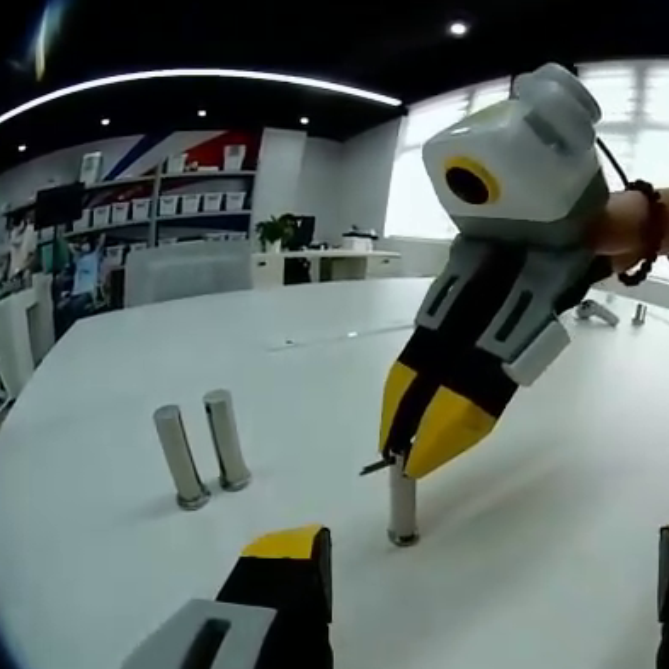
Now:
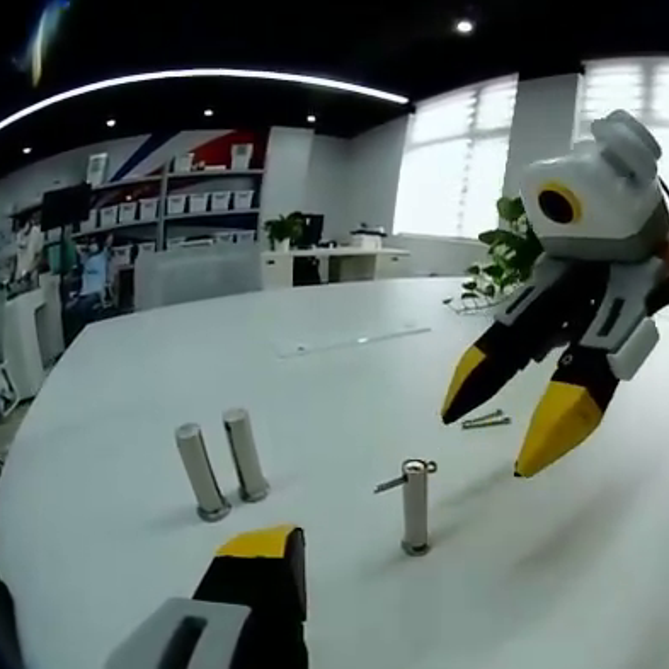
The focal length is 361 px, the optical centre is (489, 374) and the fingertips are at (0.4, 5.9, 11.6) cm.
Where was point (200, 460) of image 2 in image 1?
[179, 446]
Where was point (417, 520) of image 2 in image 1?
[405, 509]
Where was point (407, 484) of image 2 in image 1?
[394, 468]
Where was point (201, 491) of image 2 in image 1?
[181, 478]
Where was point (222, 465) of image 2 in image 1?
[202, 451]
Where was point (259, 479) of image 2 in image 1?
[240, 466]
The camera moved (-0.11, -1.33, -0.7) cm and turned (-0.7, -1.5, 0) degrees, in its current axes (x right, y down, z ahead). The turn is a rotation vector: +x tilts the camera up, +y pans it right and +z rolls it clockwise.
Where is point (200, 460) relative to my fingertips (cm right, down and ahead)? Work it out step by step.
Same point in image 1: (179, 446)
Lens distortion: too large to triangulate
Estimated depth ≈ 16.7 cm
Right of the camera ≈ -18.1 cm
Down from the camera ≈ 5.4 cm
From the fingertips = (right, down, depth) - fingertips = (-18.1, 5.4, 16.7) - (0.4, 5.9, 11.6) = (-18.5, -0.5, 5.1) cm
Between the fingers? no
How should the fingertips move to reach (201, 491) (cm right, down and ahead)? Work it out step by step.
Same point in image 1: (181, 478)
Lens distortion: too large to triangulate
Estimated depth ≈ 17.0 cm
Right of the camera ≈ -18.8 cm
Down from the camera ≈ 7.6 cm
From the fingertips = (right, down, depth) - fingertips = (-18.8, 7.6, 17.0) - (0.4, 5.9, 11.6) = (-19.2, 1.7, 5.4) cm
Between the fingers? no
